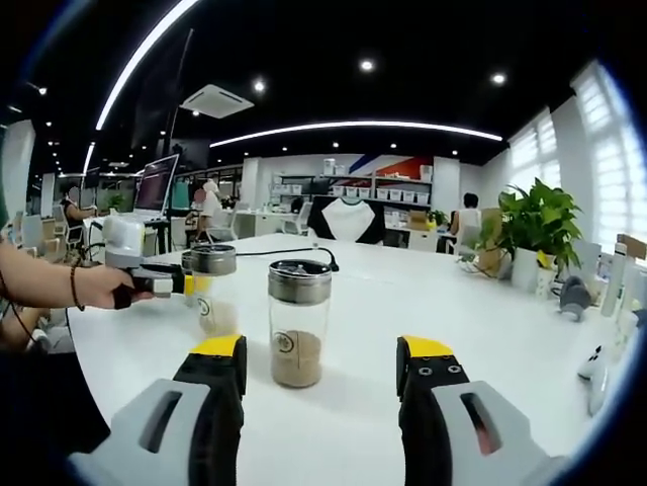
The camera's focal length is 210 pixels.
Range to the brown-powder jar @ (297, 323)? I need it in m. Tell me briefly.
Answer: Maybe 0.16m.
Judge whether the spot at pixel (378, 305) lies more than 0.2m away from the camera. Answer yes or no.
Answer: yes
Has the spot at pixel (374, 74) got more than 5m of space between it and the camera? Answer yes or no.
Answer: no
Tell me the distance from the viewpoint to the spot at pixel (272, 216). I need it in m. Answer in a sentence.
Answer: It's about 3.64m away.
